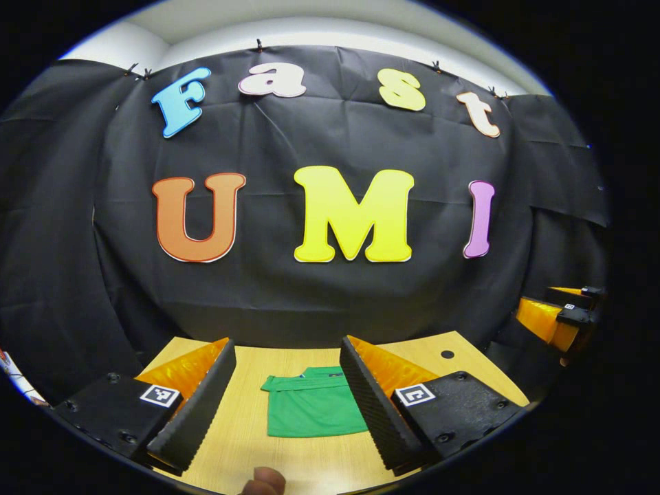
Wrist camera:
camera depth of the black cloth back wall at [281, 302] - 23.5 inches.
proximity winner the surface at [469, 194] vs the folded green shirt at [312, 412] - The folded green shirt at [312, 412].
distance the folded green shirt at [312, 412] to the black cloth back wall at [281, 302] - 14.1 inches.
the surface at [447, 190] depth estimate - 23.8 inches.
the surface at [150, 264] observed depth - 20.1 inches.
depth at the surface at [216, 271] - 21.9 inches.
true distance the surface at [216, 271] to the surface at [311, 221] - 12.2 inches.
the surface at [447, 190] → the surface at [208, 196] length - 28.2 inches.
